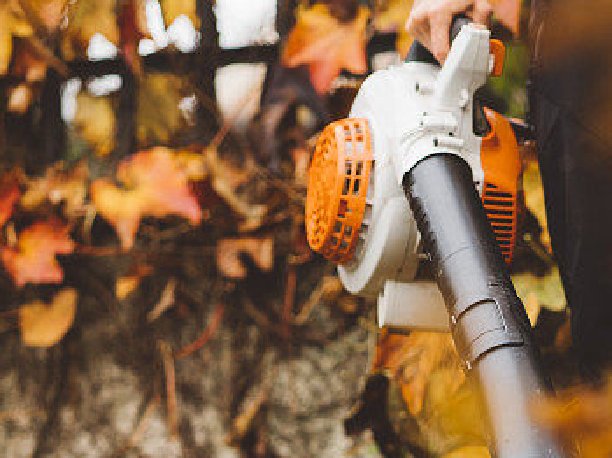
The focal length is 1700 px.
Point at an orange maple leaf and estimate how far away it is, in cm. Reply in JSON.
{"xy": [146, 192], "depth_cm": 305.5}
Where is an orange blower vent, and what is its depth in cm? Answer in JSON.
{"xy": [502, 181], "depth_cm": 233.8}
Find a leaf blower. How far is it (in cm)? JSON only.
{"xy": [453, 265], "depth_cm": 219.3}
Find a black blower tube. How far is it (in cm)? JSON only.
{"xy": [505, 378], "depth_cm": 210.6}
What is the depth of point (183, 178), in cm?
305.5
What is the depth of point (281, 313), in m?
3.150
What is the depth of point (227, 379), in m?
3.191
